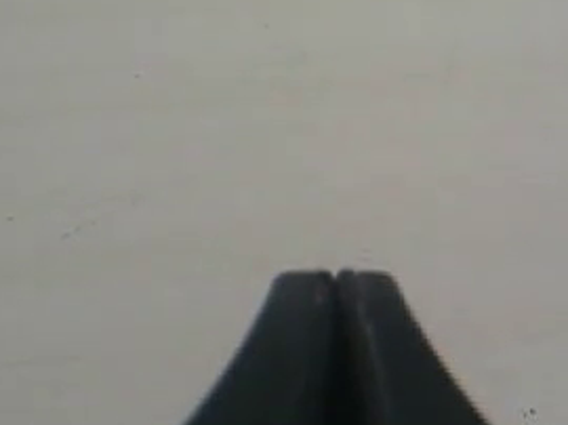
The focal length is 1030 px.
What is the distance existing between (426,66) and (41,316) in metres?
0.20

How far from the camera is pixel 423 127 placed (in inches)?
16.81

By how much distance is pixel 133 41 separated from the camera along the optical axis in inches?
18.56

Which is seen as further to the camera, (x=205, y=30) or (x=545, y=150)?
(x=205, y=30)

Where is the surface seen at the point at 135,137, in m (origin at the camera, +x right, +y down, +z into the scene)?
(-0.060, -0.030, 0.418)

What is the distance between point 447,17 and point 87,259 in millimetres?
221

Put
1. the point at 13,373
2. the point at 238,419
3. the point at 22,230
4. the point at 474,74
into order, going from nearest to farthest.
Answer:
the point at 238,419, the point at 13,373, the point at 22,230, the point at 474,74

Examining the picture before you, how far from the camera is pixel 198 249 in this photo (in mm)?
373

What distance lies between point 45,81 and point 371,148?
0.14m

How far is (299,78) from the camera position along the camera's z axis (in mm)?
451

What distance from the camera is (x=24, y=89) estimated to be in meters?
0.44

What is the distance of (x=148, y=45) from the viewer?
46.9cm

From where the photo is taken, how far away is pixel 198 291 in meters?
0.36

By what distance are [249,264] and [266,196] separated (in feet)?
0.12

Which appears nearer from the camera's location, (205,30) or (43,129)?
(43,129)

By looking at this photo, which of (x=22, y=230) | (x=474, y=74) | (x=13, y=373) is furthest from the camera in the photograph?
(x=474, y=74)

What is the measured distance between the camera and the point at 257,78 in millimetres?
450

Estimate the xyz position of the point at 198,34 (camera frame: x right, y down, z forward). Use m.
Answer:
(-0.040, -0.082, 0.477)

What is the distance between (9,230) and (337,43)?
175 mm

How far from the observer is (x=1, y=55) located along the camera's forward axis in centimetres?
46.1

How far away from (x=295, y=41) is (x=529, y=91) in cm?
10.9

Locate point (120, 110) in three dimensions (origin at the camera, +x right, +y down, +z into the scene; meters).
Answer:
(-0.068, -0.042, 0.432)

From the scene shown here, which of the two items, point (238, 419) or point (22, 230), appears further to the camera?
point (22, 230)
